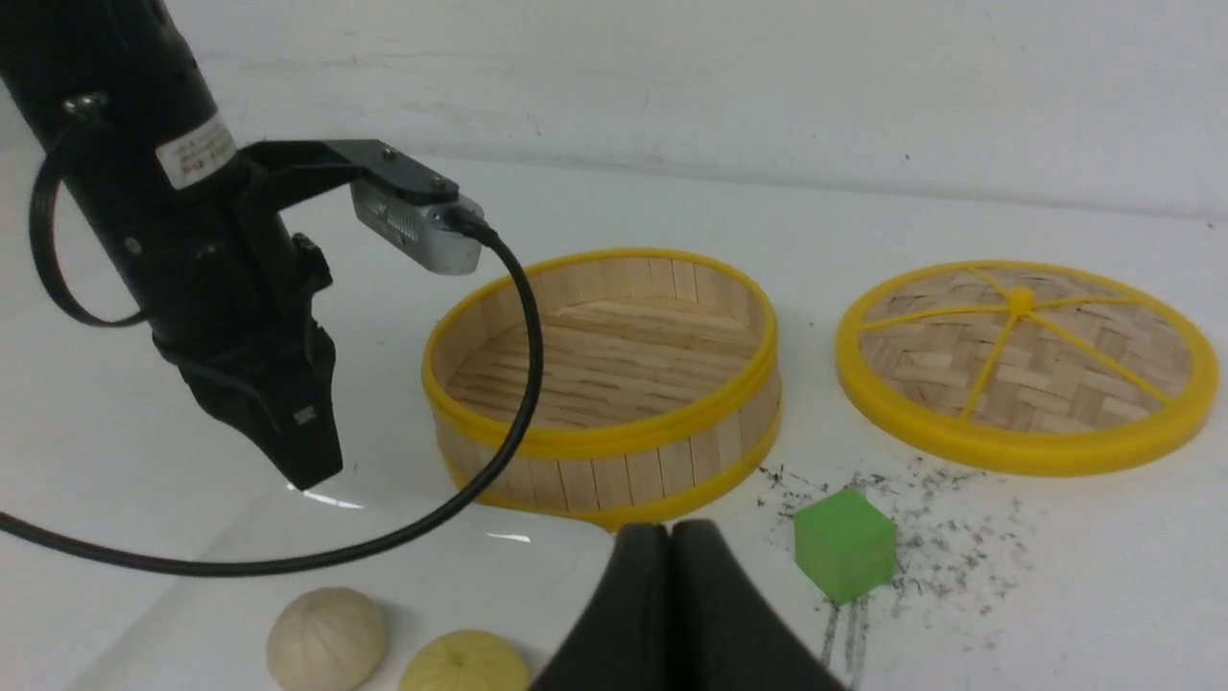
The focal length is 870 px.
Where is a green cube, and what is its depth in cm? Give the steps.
Pixel: (841, 529)
Opposite edges: (823, 499), (869, 591)
Size in pixels = √((869 − 823)² + (591 − 499)²) = 103 px
Physical size ≈ 4.7 cm
Depth = focal length × physical size ÷ size in pixels = 870 × 4.7 ÷ 103 = 39.7 cm
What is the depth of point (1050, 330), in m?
0.518
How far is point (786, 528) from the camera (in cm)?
46.0
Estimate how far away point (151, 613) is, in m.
0.458
